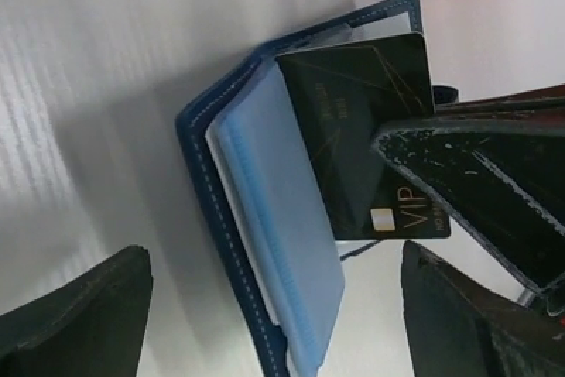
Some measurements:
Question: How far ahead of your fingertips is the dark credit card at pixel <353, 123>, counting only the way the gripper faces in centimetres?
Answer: 6.8

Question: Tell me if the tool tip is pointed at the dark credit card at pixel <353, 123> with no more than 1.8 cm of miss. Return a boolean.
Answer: False

